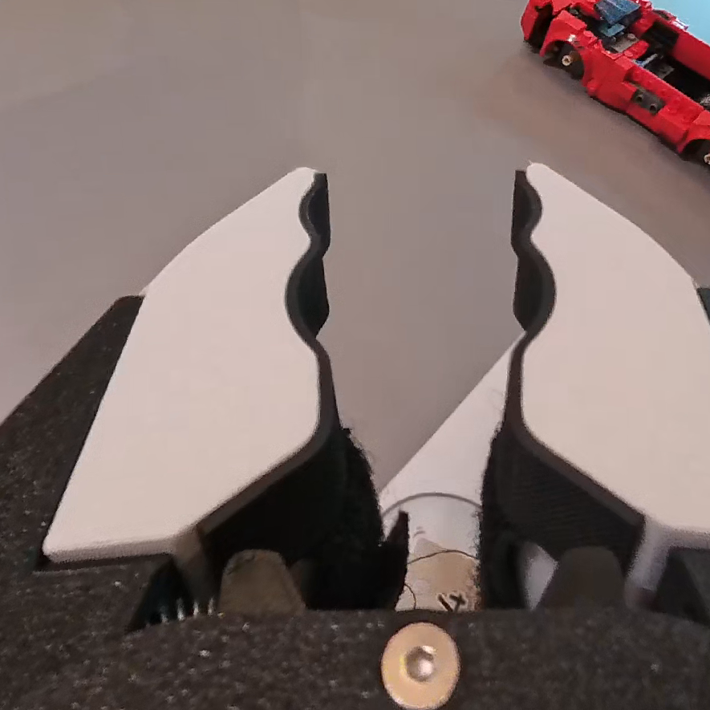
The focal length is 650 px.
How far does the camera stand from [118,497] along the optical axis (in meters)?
0.074

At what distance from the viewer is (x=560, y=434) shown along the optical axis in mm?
74

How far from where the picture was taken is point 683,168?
28.9cm

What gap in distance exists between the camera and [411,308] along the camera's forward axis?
0.245 m

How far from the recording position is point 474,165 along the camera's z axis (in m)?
0.279

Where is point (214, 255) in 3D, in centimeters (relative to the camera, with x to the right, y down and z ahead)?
(-2.1, -1.7, 10.4)

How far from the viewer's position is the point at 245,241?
4.16 inches

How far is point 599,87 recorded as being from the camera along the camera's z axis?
29.7cm

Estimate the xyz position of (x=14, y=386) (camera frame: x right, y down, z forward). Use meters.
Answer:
(-0.105, 0.005, 0.224)

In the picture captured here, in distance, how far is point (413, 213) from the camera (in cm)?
26.5

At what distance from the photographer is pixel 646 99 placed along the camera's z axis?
28.5cm

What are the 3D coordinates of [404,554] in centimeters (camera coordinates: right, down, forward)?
(1.7, 5.4, 20.5)
